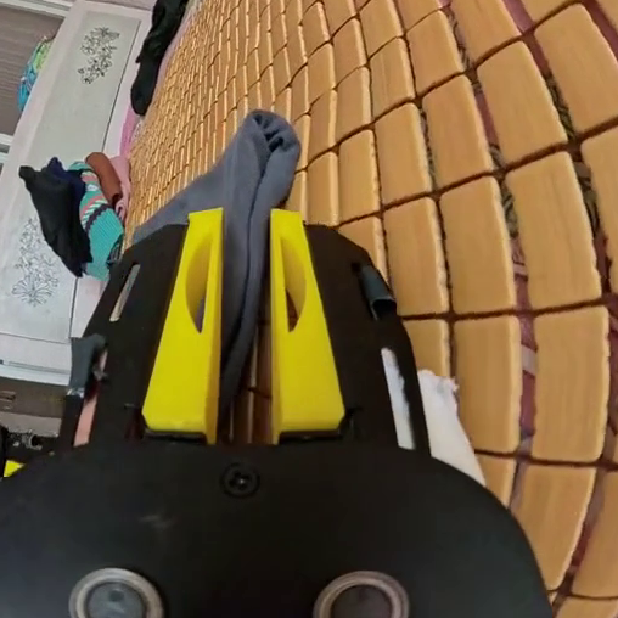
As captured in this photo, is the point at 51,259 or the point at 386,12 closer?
the point at 386,12

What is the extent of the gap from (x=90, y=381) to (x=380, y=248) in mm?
101

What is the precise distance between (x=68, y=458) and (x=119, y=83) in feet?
5.657

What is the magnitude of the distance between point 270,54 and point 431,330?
230 millimetres

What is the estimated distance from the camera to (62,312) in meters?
1.103

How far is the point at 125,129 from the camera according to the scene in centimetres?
117.1

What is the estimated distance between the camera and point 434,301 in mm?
106

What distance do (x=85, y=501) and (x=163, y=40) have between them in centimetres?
105.3

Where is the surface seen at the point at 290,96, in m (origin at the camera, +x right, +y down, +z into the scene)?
(-0.007, -0.129, 0.184)

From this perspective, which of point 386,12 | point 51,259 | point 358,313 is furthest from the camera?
point 51,259

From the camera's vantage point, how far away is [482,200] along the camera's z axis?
9.2cm

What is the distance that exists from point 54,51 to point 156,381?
6.137ft

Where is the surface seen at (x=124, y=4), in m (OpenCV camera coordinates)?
(-0.919, -1.554, 1.109)

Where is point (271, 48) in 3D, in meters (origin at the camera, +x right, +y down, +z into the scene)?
(-0.021, -0.195, 0.208)

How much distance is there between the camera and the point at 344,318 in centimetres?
8.4

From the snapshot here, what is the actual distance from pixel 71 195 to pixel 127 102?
2.746ft

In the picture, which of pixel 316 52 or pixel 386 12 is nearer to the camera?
pixel 386 12

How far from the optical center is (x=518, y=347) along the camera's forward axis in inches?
3.36

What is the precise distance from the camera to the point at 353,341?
0.264 feet

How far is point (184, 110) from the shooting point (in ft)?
1.373

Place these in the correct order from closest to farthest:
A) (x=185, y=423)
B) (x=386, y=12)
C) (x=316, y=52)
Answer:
1. (x=185, y=423)
2. (x=386, y=12)
3. (x=316, y=52)

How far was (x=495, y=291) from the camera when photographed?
0.297 feet

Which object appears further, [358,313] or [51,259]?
[51,259]
